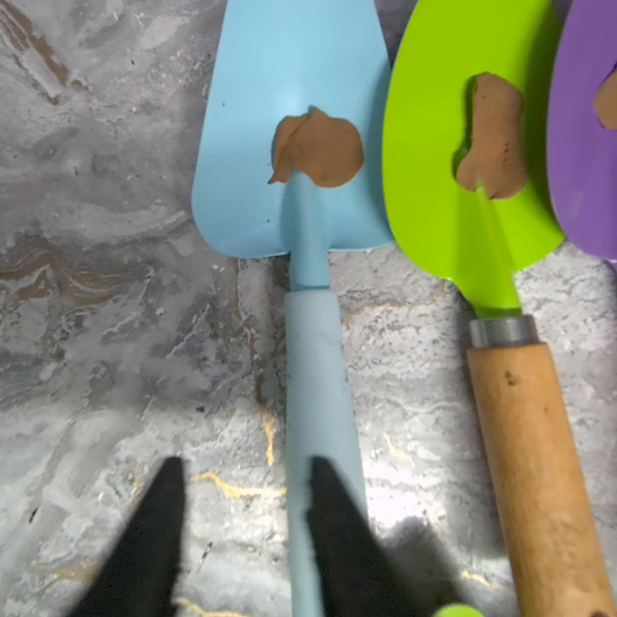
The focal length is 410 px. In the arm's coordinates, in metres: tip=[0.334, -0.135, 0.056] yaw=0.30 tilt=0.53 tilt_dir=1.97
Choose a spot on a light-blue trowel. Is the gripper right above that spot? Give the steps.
Light-blue trowel: at (292, 66)
Spot straight below the gripper: (259, 418)
Error right in the image ≈ 0.013 m
Error up in the image ≈ 0.109 m
Image right, in the arm's axes = (cos(yaw), sin(yaw)) = (cos(0.30), sin(0.30)) = (0.955, 0.296)
Image up, in the arm's axes = (-sin(yaw), cos(yaw)) = (-0.296, 0.955)
Move = error right × image right + error up × image up = 0.013 × (0.955, 0.296) + 0.109 × (-0.296, 0.955) = (-0.020, 0.108) m
Target = tip + move = (0.334, -0.135) + (-0.020, 0.108) = (0.314, -0.027) m
Distance to move = √((-0.020)² + 0.108²) = 0.110 m
Lined up (within 0.02 m)? 0.110 ≥ 0.02, so no
